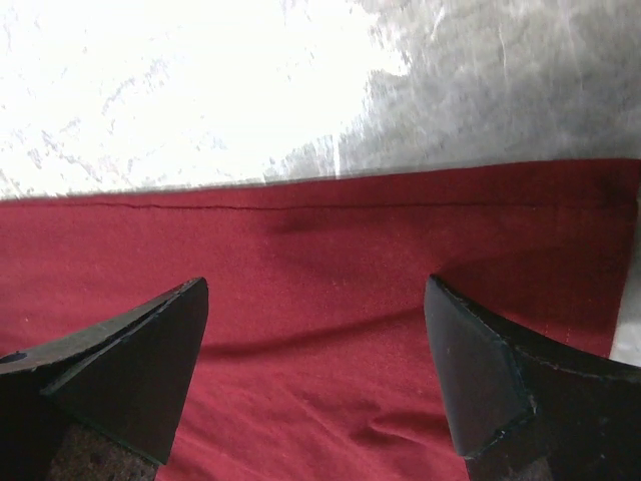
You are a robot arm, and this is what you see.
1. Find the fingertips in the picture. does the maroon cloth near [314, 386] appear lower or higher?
lower
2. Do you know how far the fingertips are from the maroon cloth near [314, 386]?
7.1 cm
